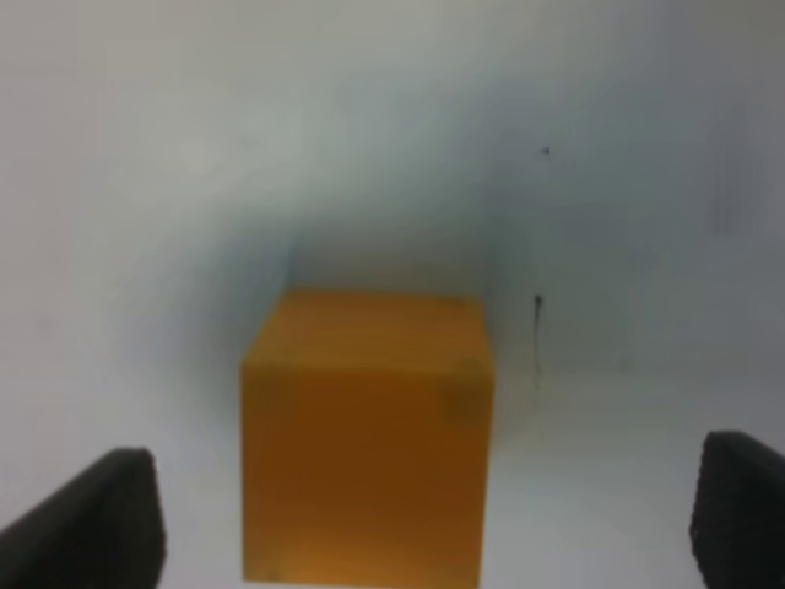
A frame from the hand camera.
The orange cube is the target. How far do I shift sideways and vertically to align?
Answer: 0.6 cm to the left / 1.8 cm up
At what distance from the camera does the orange cube appear?
Answer: approximately 11.2 cm
